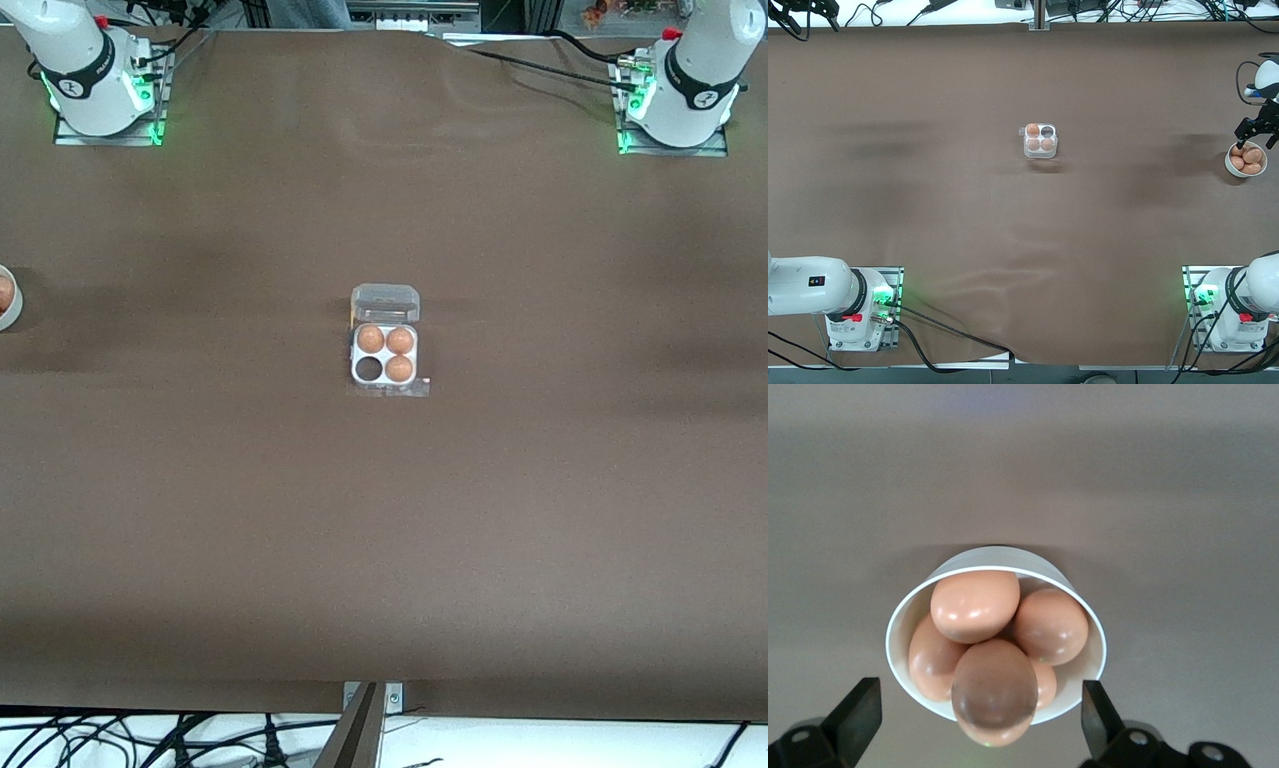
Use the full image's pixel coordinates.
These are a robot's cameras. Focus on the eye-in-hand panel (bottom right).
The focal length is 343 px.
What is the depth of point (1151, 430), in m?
0.17
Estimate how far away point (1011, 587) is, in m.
0.18
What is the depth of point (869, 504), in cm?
19.2
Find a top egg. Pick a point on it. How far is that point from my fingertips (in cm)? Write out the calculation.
Where the fingertips would meet: pixel (984, 687), depth: about 16.4 cm
Top egg: pixel (994, 689), depth: about 15.2 cm
Ahead = object depth - fingertip depth = 15.2 - 16.4 = -1.2 cm
Right of the fingertips: about 0.5 cm
Down from the fingertips: about -0.3 cm
Straight-line distance = sqrt(ahead^2 + right^2 + down^2) = sqrt((-1.2)^2 + 0.5^2 + (-0.3)^2) = 1.3 cm
